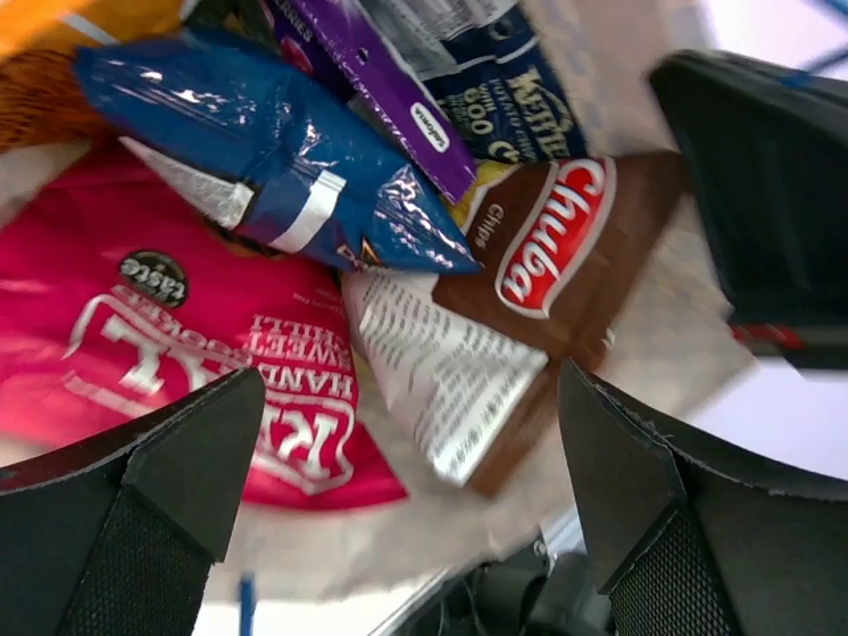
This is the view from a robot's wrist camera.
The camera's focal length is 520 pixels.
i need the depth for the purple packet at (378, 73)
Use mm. 202 millimetres
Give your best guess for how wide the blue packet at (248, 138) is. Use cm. 6.5 centimetres
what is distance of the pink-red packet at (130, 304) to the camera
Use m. 0.212 metres
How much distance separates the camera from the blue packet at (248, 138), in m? 0.179 metres
